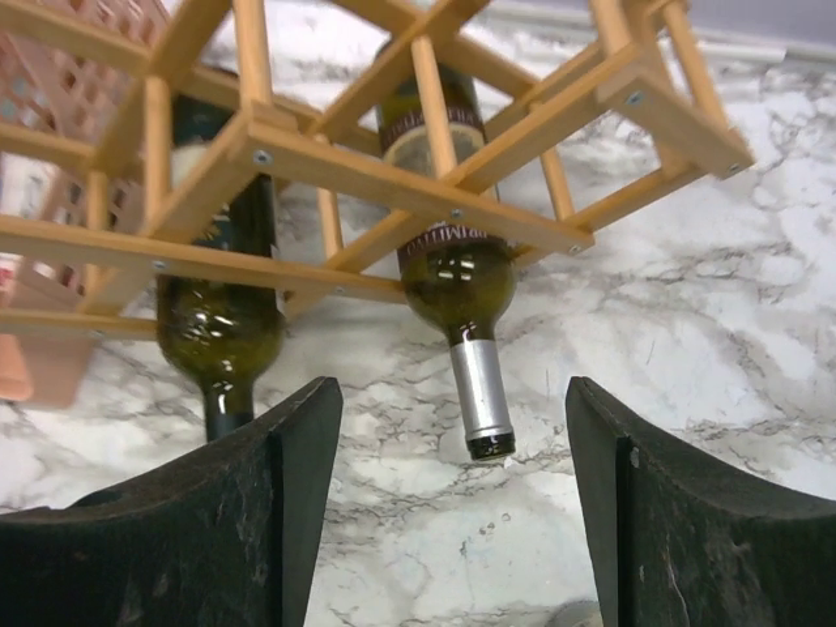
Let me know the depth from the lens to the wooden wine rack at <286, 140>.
roughly 0.219 m

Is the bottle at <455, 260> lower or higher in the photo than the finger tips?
higher

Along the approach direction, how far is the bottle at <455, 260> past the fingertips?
roughly 0.163 m

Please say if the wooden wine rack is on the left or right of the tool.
left

